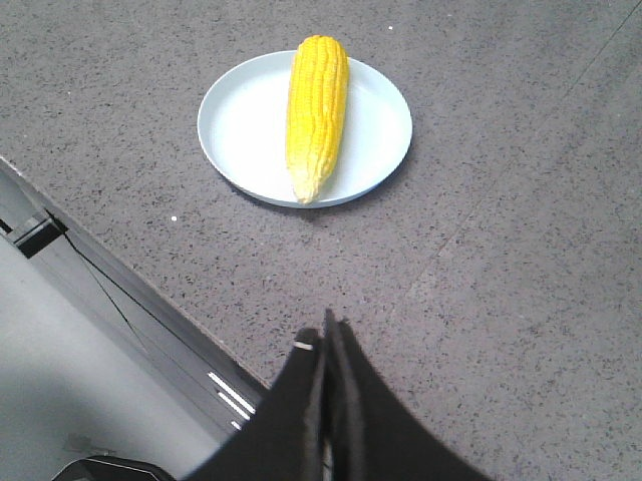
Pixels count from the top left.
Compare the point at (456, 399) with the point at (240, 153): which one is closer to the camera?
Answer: The point at (456, 399) is closer.
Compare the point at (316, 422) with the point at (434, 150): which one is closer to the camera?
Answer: The point at (316, 422) is closer.
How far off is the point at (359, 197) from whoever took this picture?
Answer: I'd estimate 40.4 cm.
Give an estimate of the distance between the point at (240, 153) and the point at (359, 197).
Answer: I'd say 10.9 cm.
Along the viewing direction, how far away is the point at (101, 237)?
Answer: Depth: 37.3 cm.
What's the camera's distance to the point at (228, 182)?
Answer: Somewhere near 40.8 cm.
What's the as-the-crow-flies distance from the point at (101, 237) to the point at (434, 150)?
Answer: Just about 28.4 cm.
